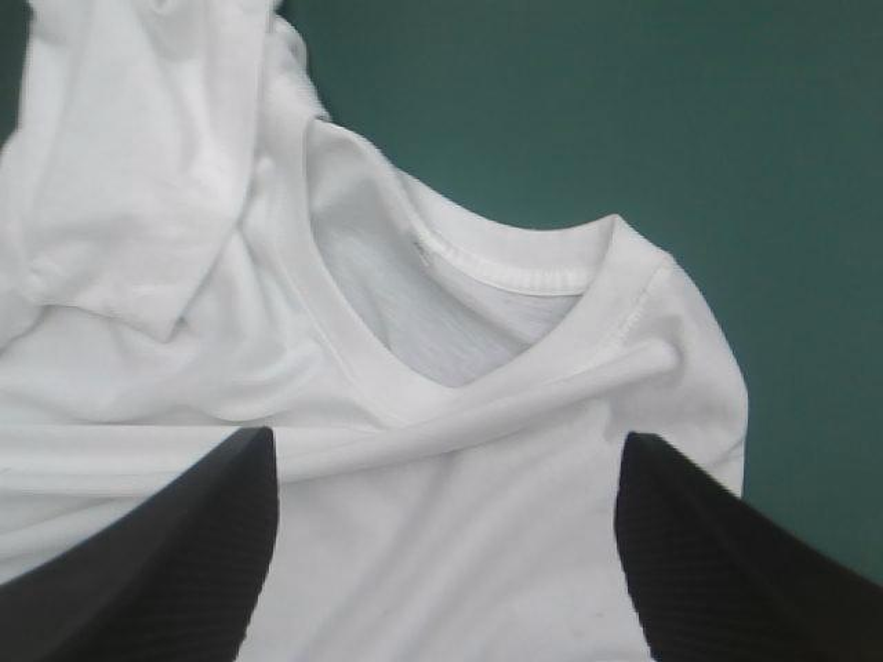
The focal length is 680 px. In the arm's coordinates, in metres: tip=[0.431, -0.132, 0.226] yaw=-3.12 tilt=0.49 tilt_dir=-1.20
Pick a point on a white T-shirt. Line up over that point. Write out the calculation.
White T-shirt: at (222, 265)
Spot straight below the gripper: (509, 420)
Gap right in the image ≈ -0.128 m
Gap up in the image ≈ 0.063 m
Image right, in the arm's axes = (cos(yaw), sin(yaw)) = (cos(-3.12), sin(-3.12)) = (-1.000, -0.022)
Image up, in the arm's axes = (-sin(yaw), cos(yaw)) = (0.022, -1.000)
Move = gap right × image right + gap up × image up = -0.128 × (-1.000, -0.022) + 0.063 × (0.022, -1.000) = (0.129, -0.060) m
Goal = tip + move = (0.431, -0.132) + (0.129, -0.060) = (0.560, -0.192) m
Length of the move = √(0.129² + (-0.060)²) = 0.142 m
Lined up before the move (within 0.02 m)? 0.142 ≥ 0.02, so no
